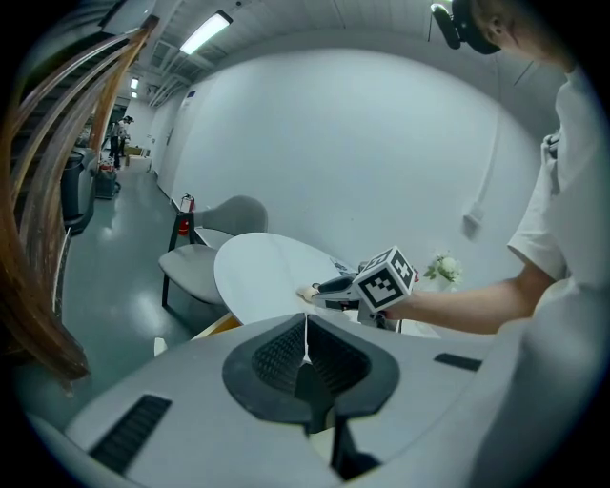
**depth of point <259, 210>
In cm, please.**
Estimated at 84.7 centimetres.

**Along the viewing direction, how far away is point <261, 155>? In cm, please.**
Its depth is about 90.6 centimetres.

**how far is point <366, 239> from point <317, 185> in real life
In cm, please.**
Best guess: 39.5 centimetres.

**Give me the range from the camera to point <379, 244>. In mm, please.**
It's 672 millimetres away.

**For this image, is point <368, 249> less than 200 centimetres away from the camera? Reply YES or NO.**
YES

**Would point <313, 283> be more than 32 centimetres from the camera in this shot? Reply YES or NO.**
YES

